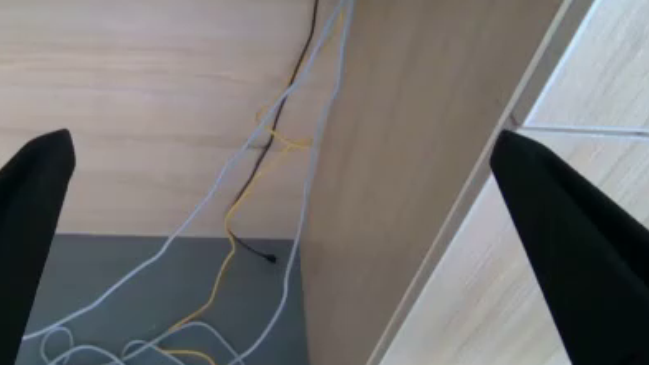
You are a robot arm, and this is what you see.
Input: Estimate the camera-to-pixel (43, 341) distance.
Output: about 44.5 in
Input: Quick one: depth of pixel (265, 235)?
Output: about 53.4 in
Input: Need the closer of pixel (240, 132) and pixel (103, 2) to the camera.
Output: pixel (103, 2)
